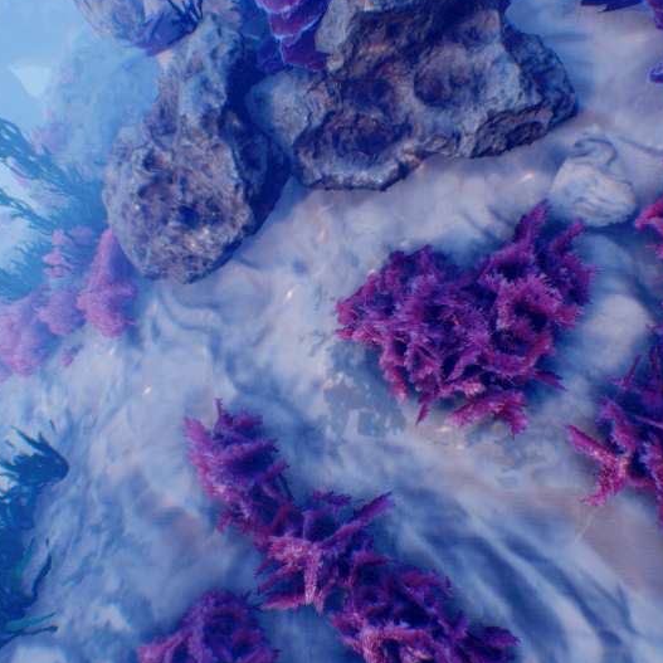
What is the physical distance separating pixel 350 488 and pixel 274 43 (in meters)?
5.51

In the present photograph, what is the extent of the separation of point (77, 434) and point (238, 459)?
4.21 metres

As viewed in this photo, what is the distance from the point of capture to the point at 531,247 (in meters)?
3.89

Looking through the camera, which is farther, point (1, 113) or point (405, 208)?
point (1, 113)

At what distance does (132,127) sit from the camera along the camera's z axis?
7.25m

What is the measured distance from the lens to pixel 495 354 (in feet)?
12.7

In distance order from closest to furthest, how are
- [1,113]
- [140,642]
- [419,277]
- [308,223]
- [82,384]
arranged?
[419,277], [140,642], [308,223], [82,384], [1,113]

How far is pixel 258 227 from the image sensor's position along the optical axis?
5.85 metres

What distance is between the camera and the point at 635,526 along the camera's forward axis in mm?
3352

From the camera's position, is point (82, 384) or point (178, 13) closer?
point (178, 13)

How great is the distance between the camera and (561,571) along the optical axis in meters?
3.40

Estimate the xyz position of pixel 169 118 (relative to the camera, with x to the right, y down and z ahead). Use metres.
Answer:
(-2.28, -2.99, 5.61)

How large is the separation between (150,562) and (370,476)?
2939 mm

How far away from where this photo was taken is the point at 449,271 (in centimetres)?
449

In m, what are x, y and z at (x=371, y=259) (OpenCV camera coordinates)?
(0.52, -0.92, 5.13)

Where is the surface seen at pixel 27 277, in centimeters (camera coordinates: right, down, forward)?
(-885, -159, 1172)

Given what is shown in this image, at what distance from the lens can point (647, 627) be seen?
305 cm

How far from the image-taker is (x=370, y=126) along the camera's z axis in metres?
4.98

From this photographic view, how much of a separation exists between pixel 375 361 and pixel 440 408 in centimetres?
92

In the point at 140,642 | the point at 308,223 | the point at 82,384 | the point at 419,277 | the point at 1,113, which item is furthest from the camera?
the point at 1,113

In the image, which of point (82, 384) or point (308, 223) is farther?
point (82, 384)

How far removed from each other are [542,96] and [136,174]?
515 cm

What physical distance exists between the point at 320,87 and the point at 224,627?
5971 millimetres
